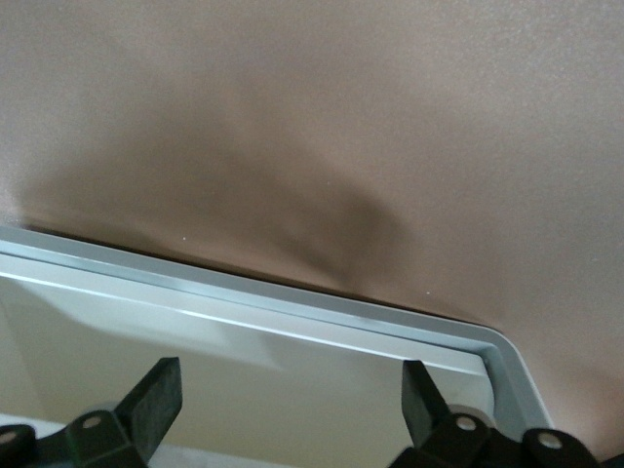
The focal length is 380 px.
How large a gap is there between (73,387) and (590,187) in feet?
0.931

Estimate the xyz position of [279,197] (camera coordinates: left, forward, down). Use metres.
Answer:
(0.016, 0.168, -0.018)

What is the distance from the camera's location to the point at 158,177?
0.169 m

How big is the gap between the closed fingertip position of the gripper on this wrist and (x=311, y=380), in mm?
35

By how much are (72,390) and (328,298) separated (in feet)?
0.545

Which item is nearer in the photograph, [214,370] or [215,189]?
[215,189]

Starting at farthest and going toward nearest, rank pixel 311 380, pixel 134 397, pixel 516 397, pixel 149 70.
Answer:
1. pixel 311 380
2. pixel 516 397
3. pixel 149 70
4. pixel 134 397

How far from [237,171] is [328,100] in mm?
49

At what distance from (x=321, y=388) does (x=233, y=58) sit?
0.161 meters

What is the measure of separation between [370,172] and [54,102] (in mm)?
133

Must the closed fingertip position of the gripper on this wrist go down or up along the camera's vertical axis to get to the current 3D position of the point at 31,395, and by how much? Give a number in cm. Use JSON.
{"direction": "down", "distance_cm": 3.4}

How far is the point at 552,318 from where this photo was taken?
0.189 meters

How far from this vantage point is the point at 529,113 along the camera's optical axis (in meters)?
0.135

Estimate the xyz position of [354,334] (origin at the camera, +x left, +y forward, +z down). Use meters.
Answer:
(-0.019, 0.184, 0.047)

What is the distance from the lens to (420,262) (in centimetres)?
17.9

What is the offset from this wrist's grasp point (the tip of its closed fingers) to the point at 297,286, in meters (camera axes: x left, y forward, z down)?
(-0.001, 0.034, -0.037)

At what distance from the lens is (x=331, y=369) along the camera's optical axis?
18.8 centimetres

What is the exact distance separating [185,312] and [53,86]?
109mm

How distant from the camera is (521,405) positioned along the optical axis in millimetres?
165

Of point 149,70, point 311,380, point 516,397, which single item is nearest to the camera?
point 149,70

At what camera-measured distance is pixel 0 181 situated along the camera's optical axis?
180 millimetres

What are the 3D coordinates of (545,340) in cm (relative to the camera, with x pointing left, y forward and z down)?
(-12.2, 19.8, 5.4)

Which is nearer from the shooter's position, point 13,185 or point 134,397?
point 134,397

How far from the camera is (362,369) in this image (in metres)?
0.186

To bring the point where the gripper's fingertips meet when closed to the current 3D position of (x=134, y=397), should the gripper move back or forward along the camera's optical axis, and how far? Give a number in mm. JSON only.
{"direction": "back", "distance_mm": 43}

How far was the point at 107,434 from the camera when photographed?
0.102 metres
